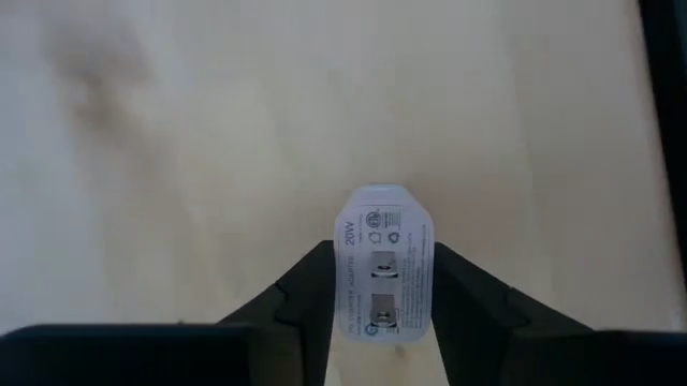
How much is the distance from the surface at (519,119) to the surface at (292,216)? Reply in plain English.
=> Straight-line distance, the surface at (519,119) to the surface at (292,216): 101 millimeters.
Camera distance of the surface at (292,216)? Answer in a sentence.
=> The surface at (292,216) sits 151 millimeters from the camera.
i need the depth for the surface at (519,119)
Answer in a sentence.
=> The camera depth at the surface at (519,119) is 139 millimeters.
